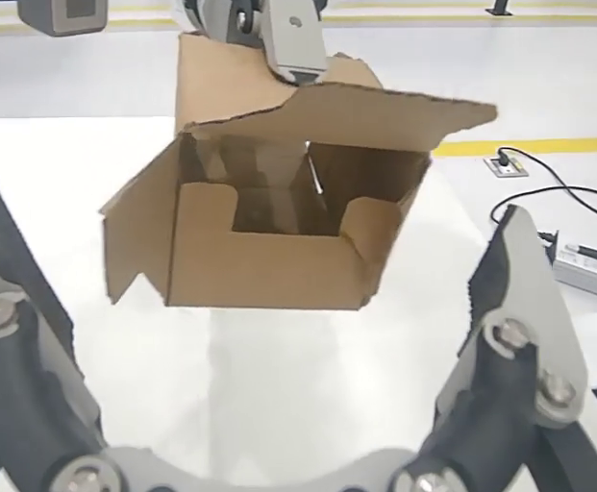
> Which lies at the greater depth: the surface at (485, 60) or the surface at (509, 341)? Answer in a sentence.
Out of the surface at (485, 60) and the surface at (509, 341), the one further from the camera is the surface at (485, 60).
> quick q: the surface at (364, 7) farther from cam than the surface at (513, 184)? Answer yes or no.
yes
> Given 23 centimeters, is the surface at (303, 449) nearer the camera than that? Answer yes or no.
no
